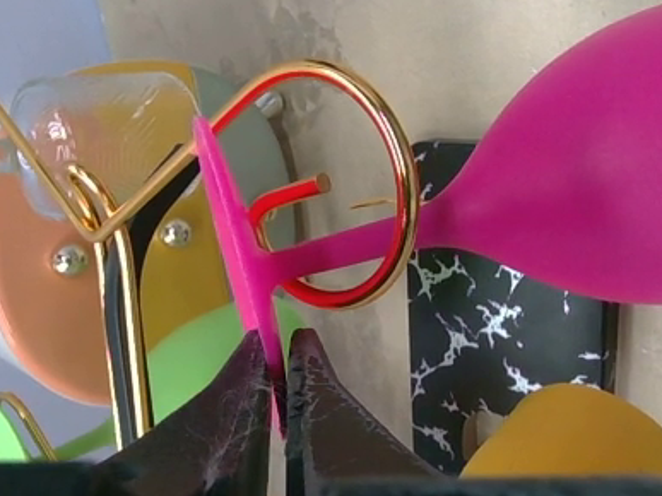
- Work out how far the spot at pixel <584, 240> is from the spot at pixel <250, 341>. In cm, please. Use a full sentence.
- The distance of the spot at pixel <584, 240> from the spot at pixel <250, 341> is about 7.7 centimeters.
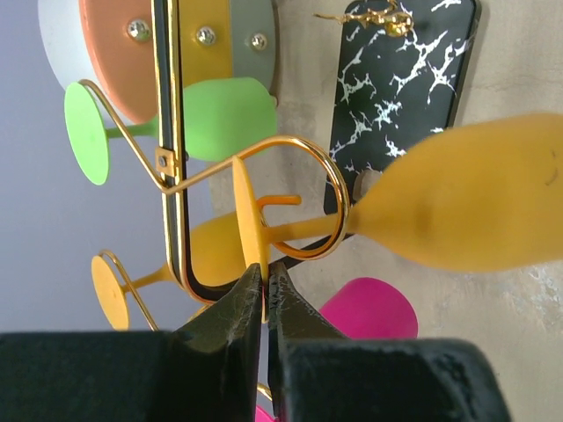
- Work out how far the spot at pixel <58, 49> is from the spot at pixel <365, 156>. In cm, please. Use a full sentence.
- The distance of the spot at pixel <58, 49> from the spot at pixel <365, 156> is about 37.4 centimeters.
